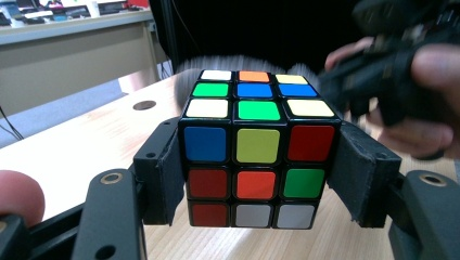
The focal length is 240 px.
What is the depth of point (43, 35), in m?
1.275
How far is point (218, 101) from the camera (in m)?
0.100
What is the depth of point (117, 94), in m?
2.032
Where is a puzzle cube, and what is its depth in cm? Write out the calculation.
Location: (255, 155)
Opposite edges: (181, 147), (335, 152)
Apparent size = sqrt((335 - 181)**2 + (152 - 147)**2) = 154 px
Actual size ~ 6.0 cm
Depth = focal length * actual size / apparent size = 240 * 6.0 / 154 = 9.4 cm
